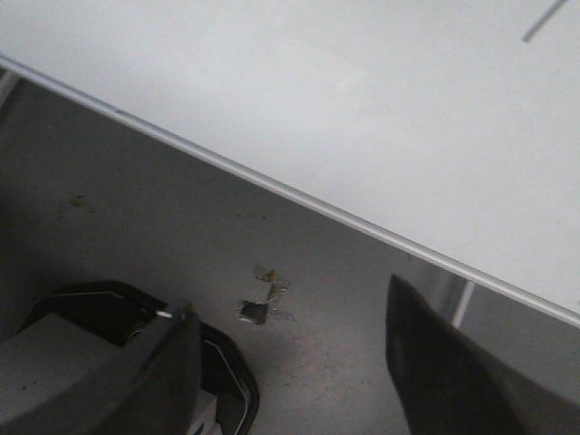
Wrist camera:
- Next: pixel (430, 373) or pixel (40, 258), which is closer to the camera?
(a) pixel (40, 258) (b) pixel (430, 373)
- (b)
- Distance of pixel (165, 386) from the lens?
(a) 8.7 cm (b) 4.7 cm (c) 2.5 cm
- (a)
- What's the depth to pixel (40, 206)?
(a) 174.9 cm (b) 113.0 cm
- (b)
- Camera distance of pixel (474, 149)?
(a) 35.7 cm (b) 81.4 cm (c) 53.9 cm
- (a)
